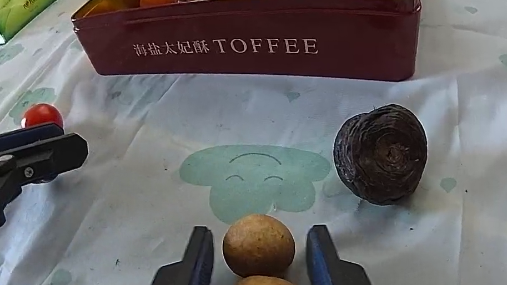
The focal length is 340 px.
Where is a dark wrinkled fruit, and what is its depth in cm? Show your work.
Location: (380, 161)
Edges: (367, 112), (398, 202)
Apparent size = √((398 - 367)² + (202 - 112)²) = 95 px
Actual size ≈ 3.6 cm
Depth = focal length × actual size / apparent size = 340 × 3.6 / 95 = 12.9 cm
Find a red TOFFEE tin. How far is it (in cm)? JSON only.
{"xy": [260, 50], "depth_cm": 18.9}
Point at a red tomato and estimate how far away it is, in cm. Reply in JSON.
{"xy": [42, 117], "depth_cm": 18.8}
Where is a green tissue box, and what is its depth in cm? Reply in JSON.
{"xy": [21, 0], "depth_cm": 38.1}
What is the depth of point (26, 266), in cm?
14.3
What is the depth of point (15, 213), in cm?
16.8
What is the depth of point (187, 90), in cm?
20.5
